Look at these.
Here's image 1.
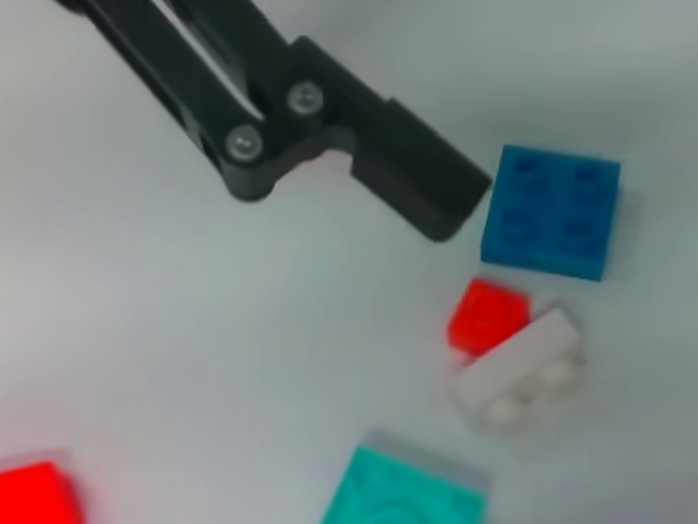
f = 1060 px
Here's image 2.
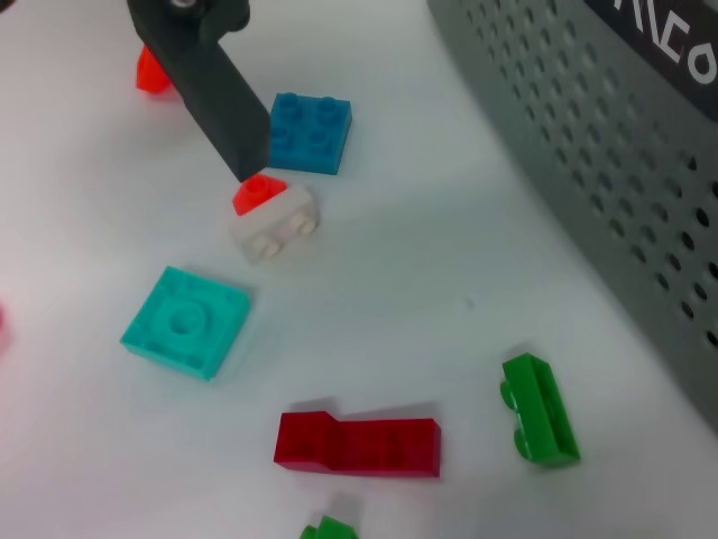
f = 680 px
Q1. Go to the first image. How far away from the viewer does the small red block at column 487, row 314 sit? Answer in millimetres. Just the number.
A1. 253

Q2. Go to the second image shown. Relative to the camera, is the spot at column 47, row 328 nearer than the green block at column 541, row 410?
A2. no

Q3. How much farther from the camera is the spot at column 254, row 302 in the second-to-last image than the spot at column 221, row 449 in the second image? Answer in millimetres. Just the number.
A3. 58

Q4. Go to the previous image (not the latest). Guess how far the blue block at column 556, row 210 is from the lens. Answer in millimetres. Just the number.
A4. 265

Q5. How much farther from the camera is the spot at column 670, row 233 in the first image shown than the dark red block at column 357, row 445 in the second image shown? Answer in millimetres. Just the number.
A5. 62

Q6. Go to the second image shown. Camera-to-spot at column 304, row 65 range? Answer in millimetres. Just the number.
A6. 301

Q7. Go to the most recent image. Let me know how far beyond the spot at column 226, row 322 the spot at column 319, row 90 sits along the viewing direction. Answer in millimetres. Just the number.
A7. 63

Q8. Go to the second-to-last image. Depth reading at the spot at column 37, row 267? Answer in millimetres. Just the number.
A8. 288

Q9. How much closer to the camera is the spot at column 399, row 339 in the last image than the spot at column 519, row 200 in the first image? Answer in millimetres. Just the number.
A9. 36

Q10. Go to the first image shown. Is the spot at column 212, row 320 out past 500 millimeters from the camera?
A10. no

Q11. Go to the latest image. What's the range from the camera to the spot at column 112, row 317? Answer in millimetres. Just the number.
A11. 244

